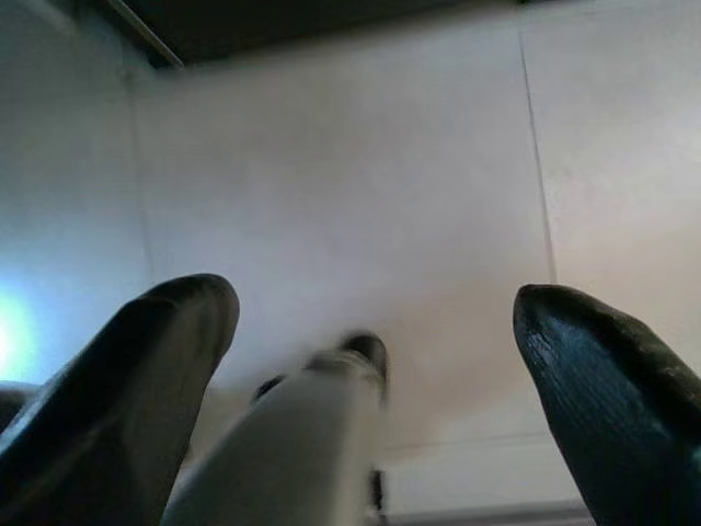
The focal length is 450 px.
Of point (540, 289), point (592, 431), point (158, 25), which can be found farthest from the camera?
point (158, 25)

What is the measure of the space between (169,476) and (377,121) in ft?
1.934

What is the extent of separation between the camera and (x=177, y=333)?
73mm

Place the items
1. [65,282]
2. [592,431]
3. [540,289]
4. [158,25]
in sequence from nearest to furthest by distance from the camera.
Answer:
[592,431]
[540,289]
[158,25]
[65,282]

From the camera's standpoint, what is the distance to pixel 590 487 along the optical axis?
73 millimetres

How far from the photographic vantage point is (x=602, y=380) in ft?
0.223

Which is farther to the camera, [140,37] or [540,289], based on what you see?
[140,37]

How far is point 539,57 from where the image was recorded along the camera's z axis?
58.7 cm

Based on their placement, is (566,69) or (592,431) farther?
(566,69)

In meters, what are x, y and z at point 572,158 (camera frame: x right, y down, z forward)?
(0.292, -0.131, 0.583)

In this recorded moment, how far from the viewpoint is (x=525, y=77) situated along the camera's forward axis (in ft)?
1.938

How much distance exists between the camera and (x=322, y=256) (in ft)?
2.032

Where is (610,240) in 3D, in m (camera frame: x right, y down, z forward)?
(0.338, -0.022, 0.575)

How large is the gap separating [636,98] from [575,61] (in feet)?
0.297

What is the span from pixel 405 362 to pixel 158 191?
43.1cm

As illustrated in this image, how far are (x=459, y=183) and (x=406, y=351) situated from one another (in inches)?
9.38

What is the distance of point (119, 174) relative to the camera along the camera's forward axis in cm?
65.9

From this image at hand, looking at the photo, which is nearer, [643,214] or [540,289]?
[540,289]

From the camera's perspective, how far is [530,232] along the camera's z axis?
590 mm

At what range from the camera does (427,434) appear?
1.982 feet

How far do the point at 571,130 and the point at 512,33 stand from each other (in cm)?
15.3

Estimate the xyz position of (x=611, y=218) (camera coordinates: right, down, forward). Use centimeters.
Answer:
(33.9, -5.1, 57.6)

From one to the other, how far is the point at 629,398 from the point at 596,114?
2.044 ft
